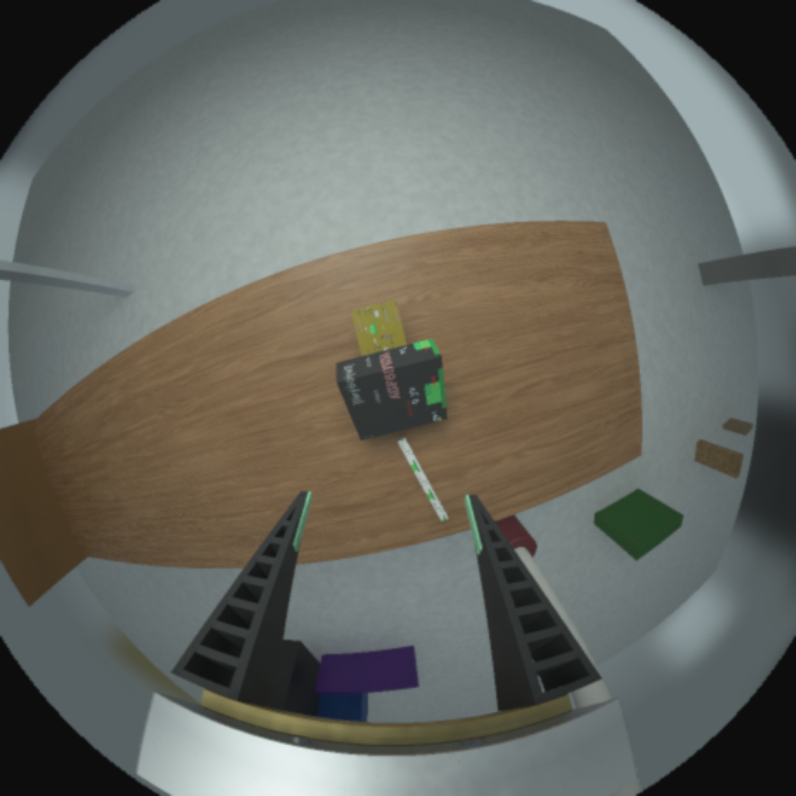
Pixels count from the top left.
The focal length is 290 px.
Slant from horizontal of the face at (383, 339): 0°
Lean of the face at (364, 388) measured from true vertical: 57°
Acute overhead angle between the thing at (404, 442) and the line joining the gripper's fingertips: 61°
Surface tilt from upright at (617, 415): 90°
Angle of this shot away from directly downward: 9°
